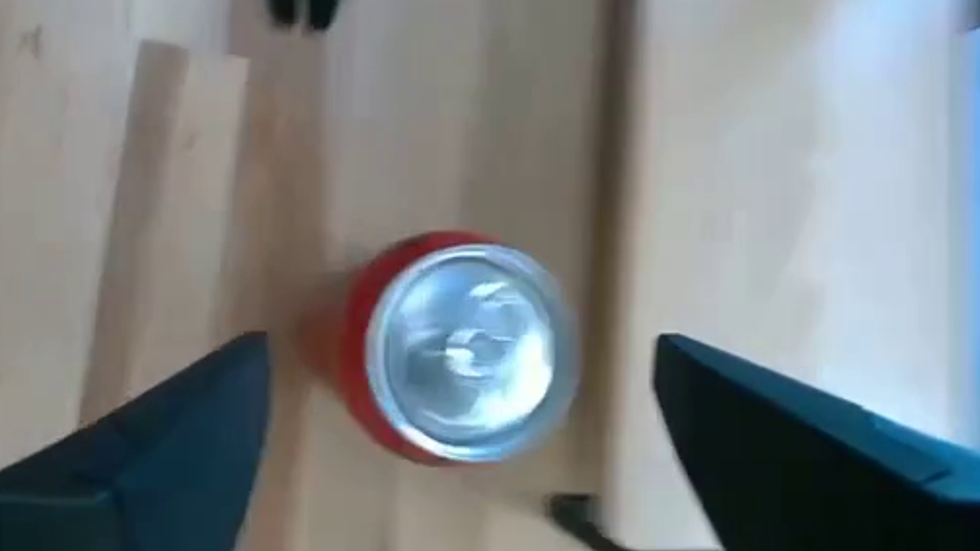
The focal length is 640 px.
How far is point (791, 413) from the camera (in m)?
0.074
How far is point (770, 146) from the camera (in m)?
0.293
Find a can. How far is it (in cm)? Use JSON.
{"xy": [443, 355], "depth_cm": 16.0}
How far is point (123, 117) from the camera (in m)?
0.256
